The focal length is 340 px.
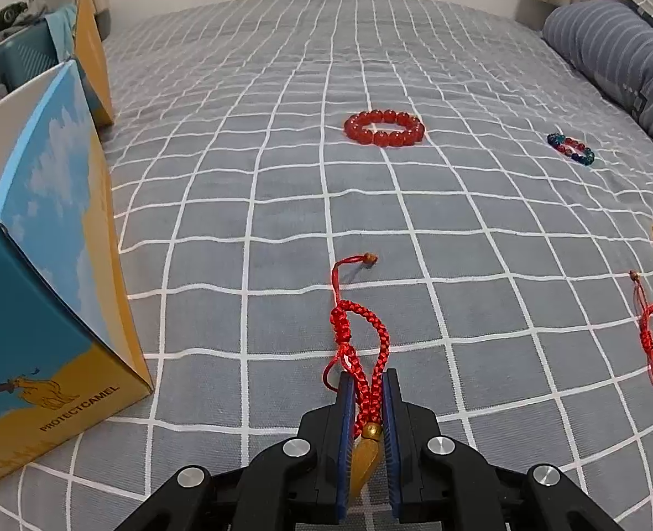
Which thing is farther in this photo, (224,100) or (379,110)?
(224,100)

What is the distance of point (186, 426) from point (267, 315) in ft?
0.22

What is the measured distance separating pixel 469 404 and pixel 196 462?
0.12 metres

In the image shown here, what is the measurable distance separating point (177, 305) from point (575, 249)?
10.22 inches

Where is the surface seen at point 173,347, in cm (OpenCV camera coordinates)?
(-7.9, 3.9, 15.8)

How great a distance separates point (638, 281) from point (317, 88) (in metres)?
0.39

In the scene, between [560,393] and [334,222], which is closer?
[560,393]

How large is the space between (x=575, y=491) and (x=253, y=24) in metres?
0.98

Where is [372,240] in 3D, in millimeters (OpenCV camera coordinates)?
(27, -14, 197)

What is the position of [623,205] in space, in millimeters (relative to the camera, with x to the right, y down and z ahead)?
(291, -71, 239)

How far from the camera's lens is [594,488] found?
0.305ft

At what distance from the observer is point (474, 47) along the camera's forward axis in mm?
639

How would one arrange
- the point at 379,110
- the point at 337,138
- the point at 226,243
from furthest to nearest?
the point at 379,110 → the point at 337,138 → the point at 226,243

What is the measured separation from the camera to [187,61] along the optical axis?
1.824ft

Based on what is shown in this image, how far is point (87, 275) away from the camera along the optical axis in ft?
0.39

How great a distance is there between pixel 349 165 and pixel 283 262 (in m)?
0.10

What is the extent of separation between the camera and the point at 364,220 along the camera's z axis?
0.21 m

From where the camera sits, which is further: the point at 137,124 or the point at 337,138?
the point at 137,124

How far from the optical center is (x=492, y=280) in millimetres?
175

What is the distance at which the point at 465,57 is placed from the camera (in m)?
0.57

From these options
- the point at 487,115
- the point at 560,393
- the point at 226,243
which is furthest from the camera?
the point at 487,115

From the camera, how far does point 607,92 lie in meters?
0.57

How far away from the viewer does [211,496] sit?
0.06m
